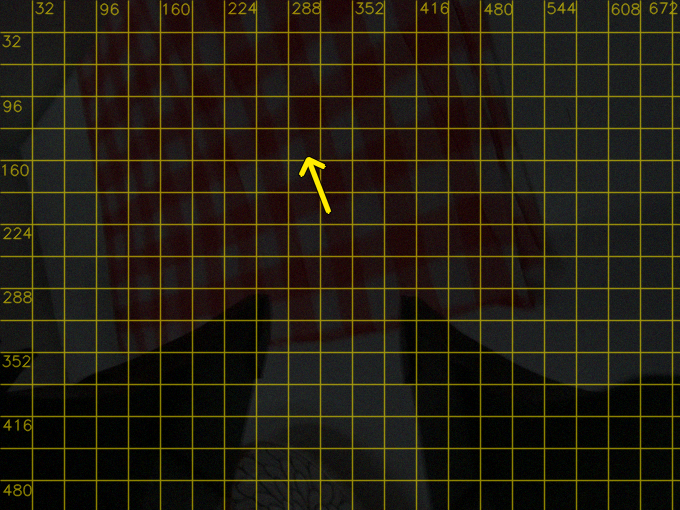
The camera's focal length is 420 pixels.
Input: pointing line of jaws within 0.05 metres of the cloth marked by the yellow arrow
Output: No.
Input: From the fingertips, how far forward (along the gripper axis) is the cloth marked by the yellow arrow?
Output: 0.198 metres.
